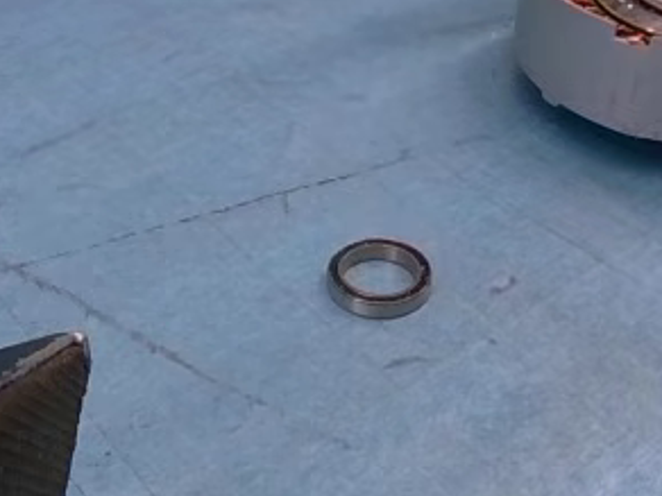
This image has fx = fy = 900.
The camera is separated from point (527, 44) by 22.7 cm.
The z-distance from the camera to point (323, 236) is 19.4 cm.
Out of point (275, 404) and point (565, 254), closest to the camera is point (275, 404).
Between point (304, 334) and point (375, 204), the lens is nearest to point (304, 334).
